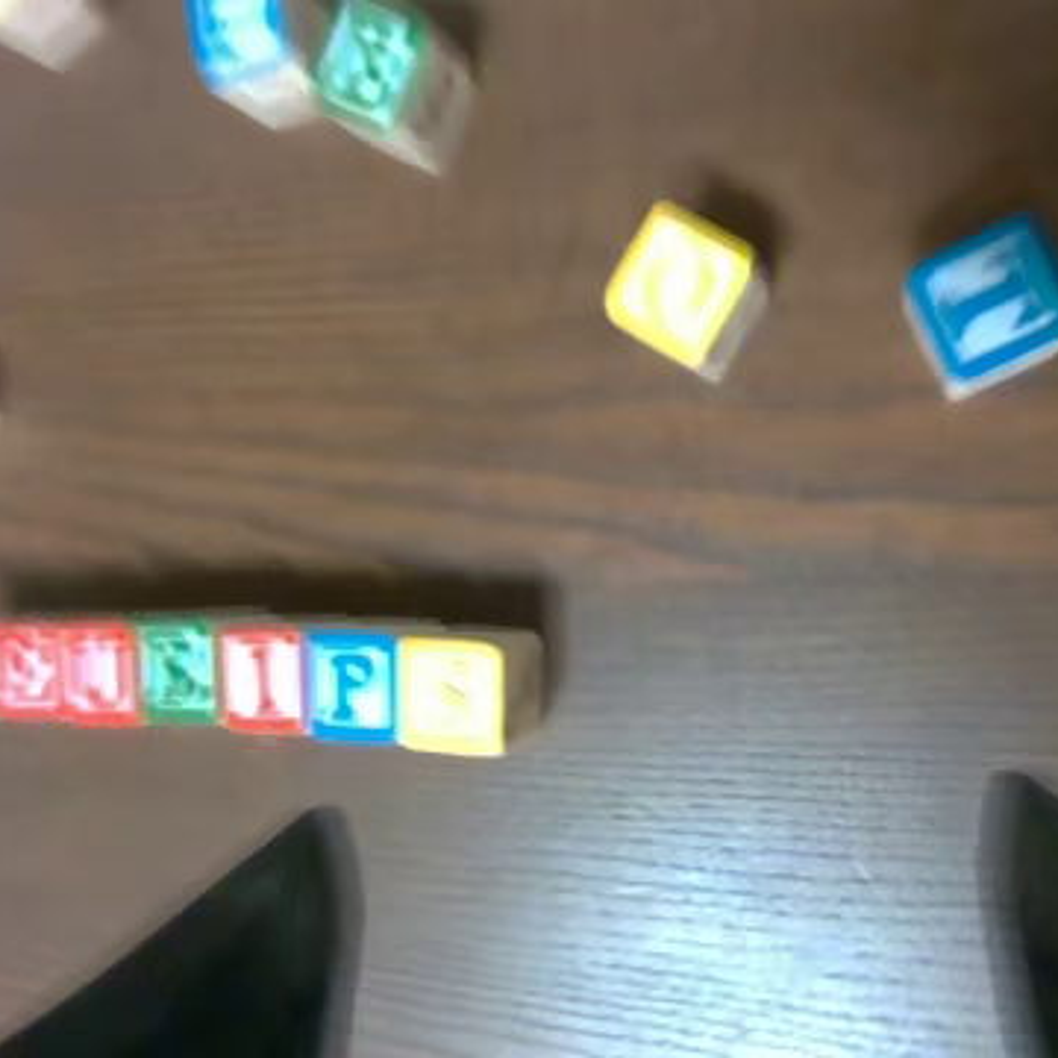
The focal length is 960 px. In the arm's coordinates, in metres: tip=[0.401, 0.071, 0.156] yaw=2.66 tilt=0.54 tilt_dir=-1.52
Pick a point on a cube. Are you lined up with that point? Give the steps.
Cube: at (689, 292)
Spot straight below the gripper: (828, 673)
Error right in the picture ≈ -0.032 m
Error up in the picture ≈ 0.098 m
Picture right, in the arm's axes = (cos(yaw), sin(yaw)) = (cos(2.66), sin(2.66)) = (-0.886, 0.463)
Picture up, in the arm's axes = (-sin(yaw), cos(yaw)) = (-0.463, -0.886)
Move = error right × picture right + error up × picture up = -0.032 × (-0.886, 0.463) + 0.098 × (-0.463, -0.886) = (-0.017, -0.102) m
Goal = tip + move = (0.401, 0.071) + (-0.017, -0.102) = (0.384, -0.031) m
Length of the move = √((-0.017)² + (-0.102)²) = 0.103 m
Lined up (within 0.02 m)? 0.103 ≥ 0.02, so no
